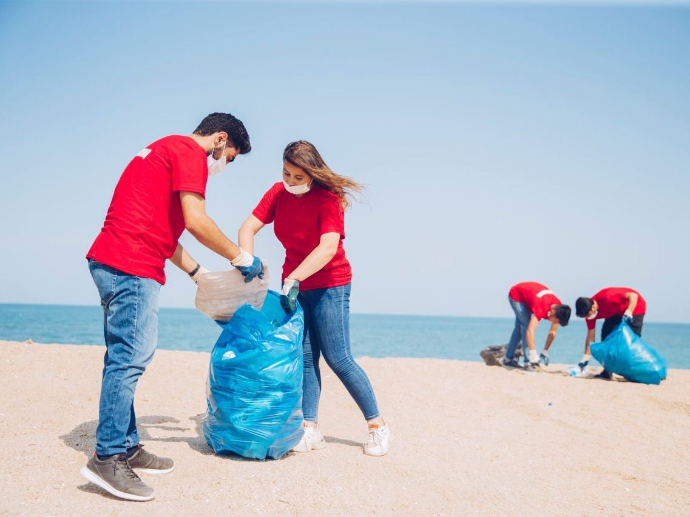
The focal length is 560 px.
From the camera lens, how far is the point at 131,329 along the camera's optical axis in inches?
101

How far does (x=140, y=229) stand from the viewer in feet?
8.52

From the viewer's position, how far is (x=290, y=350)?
3.12m

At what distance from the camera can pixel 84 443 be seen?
3.24 metres

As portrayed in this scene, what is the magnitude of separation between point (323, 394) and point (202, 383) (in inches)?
44.4

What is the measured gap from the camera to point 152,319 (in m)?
2.64

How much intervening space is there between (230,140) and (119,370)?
127 cm

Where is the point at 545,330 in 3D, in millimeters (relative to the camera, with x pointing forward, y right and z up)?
(55676, 19856, -7139)

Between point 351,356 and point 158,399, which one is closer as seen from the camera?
point 351,356

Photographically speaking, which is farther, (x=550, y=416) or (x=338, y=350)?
(x=550, y=416)

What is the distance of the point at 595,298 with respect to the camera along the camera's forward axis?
7.66 meters

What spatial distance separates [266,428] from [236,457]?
309mm

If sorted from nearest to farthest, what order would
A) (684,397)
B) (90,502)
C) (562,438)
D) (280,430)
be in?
(90,502) < (280,430) < (562,438) < (684,397)

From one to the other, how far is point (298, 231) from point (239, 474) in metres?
1.40

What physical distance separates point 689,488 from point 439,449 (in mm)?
1424

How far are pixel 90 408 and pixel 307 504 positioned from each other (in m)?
2.26

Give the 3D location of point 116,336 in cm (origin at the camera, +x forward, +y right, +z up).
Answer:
(257, -104, -36)

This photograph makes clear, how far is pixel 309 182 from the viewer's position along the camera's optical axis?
3.33 meters

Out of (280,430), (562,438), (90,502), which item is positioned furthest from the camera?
(562,438)

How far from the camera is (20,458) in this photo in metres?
2.89

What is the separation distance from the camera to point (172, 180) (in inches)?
105

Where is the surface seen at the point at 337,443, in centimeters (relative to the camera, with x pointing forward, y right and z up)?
(367, -5, -120)

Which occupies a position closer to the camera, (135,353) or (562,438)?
(135,353)
